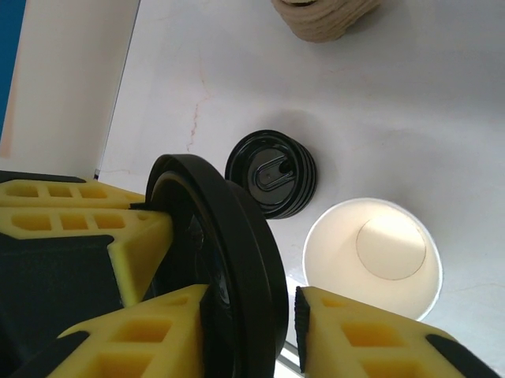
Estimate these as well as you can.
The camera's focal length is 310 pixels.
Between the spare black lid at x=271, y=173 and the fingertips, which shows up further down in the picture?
The fingertips
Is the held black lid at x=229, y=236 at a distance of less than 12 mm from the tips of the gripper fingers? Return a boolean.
False
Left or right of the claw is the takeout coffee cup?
right
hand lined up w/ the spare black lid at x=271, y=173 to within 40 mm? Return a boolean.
False
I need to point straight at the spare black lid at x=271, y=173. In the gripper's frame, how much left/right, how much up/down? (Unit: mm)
right by 17 and down by 58
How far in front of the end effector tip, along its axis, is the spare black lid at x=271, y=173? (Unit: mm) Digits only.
226
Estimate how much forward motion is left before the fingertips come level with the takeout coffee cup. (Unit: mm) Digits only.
171
